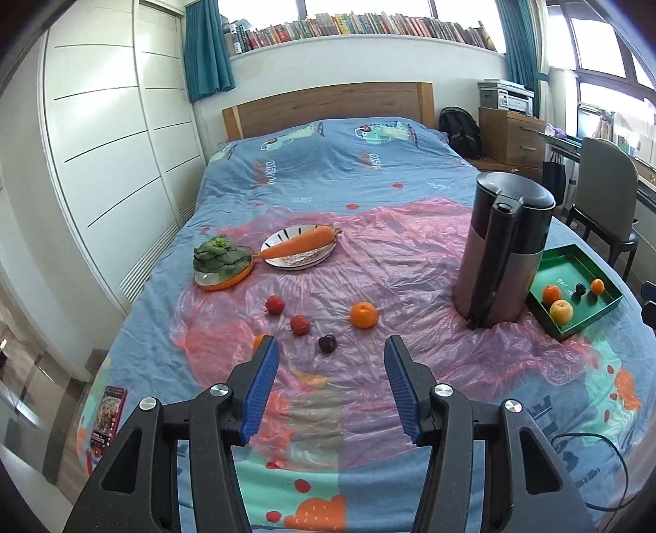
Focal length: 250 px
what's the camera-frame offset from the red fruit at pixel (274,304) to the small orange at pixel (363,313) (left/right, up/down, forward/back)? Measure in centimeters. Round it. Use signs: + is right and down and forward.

(+16, +1, -5)

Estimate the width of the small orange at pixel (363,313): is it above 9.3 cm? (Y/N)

N.

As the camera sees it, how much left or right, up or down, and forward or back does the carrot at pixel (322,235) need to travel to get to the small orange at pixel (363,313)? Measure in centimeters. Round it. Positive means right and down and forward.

(+7, +16, -19)

